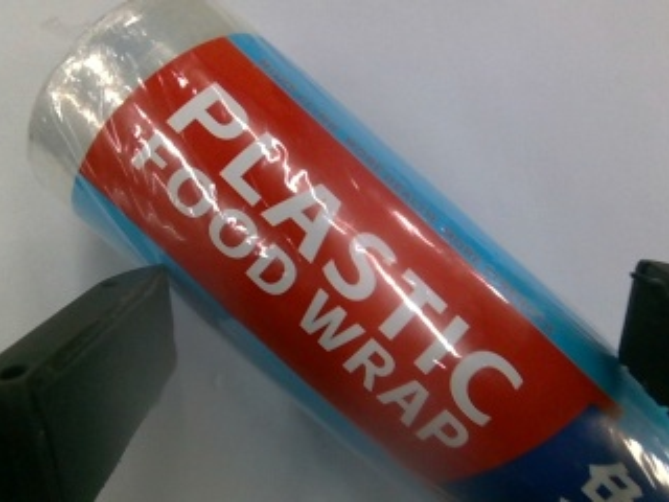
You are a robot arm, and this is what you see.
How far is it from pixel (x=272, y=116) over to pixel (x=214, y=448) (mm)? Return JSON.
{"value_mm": 94}
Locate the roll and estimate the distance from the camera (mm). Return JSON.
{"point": [352, 304], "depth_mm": 73}
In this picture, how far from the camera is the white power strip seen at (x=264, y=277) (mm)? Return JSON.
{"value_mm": null}
